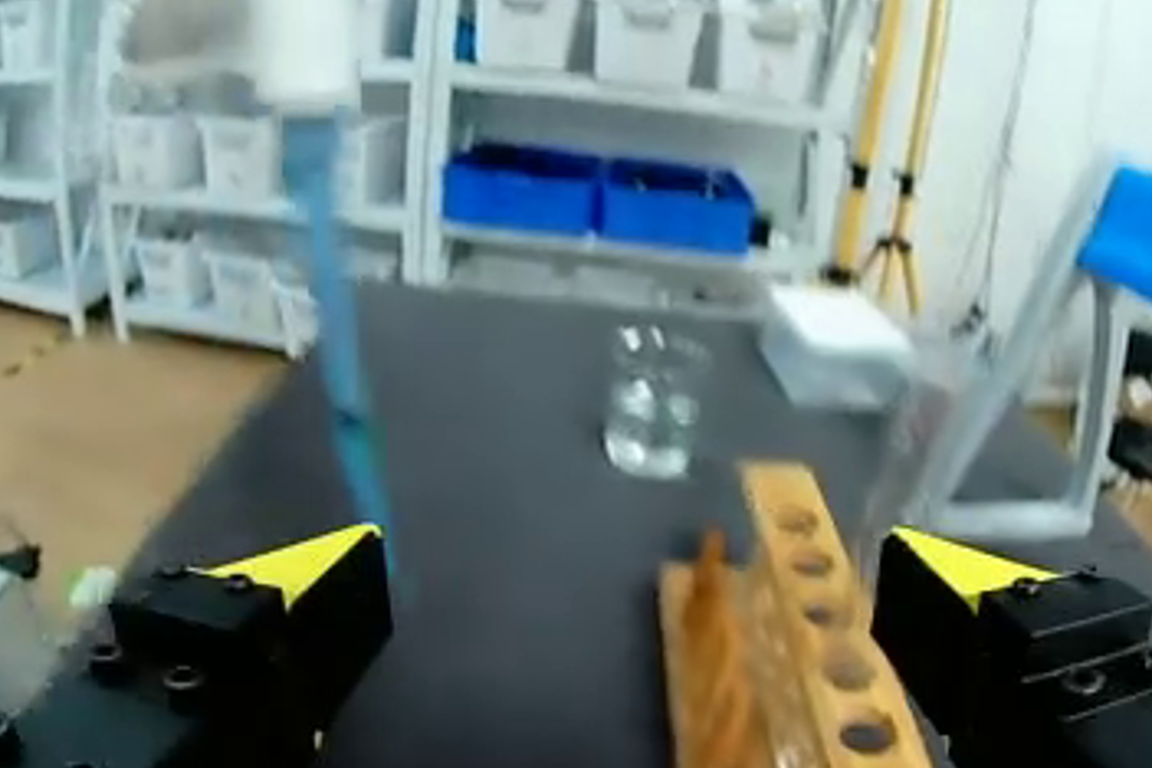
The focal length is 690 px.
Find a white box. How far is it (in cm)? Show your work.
Pixel: (648, 34)
Endpoints: (598, 33), (696, 42)
Span in pixels = sqrt((696 - 598)^2 + (42 - 33)^2) = 98 px
Physical span ≈ 24.8 cm
Distance from the camera = focal length * physical span / span in pixels = 690 * 24.8 / 98 = 174.6 cm
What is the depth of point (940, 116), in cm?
233.7
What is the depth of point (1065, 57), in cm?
228.1
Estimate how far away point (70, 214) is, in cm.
195.6
